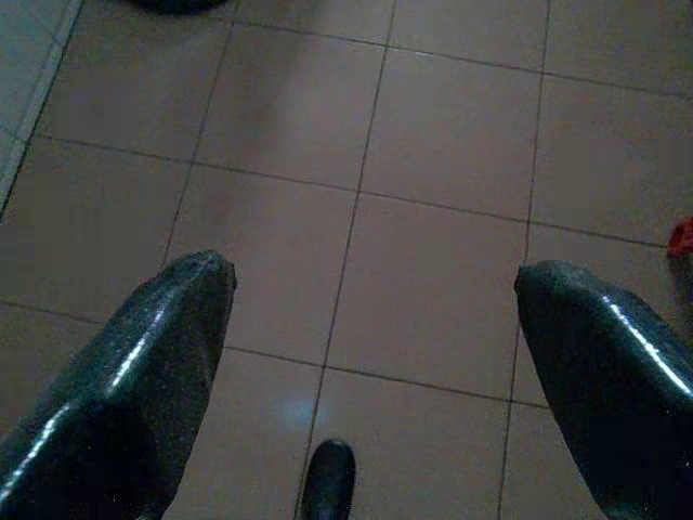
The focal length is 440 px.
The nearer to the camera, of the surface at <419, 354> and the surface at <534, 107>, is the surface at <419, 354>.
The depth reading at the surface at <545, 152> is 81.5 cm.
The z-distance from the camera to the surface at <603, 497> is 6.9 cm.
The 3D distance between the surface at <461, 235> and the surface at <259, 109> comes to 44.6 cm.
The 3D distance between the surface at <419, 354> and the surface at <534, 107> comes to 51.8 cm.
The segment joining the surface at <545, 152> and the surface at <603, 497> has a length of 84.6 cm.
